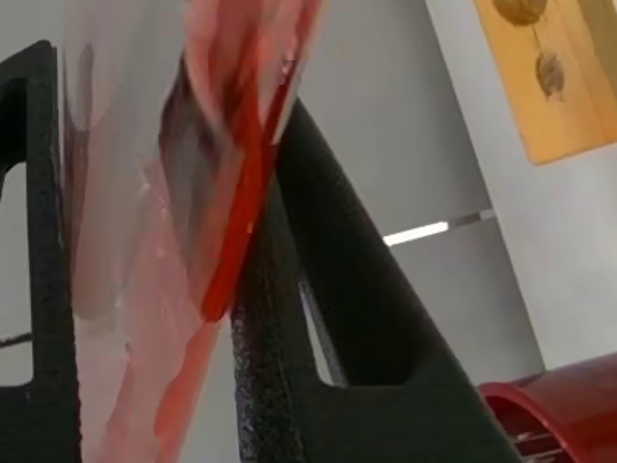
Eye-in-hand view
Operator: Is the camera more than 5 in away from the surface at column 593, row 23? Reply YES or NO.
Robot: YES.
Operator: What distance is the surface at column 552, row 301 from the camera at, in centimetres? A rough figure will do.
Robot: 44 cm.
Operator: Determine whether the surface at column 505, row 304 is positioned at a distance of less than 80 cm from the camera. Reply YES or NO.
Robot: YES.
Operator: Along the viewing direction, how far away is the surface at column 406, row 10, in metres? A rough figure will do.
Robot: 0.47 m.
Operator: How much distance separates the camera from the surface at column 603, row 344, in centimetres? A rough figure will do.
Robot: 42 cm.
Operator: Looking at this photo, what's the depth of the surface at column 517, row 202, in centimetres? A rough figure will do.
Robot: 44 cm.
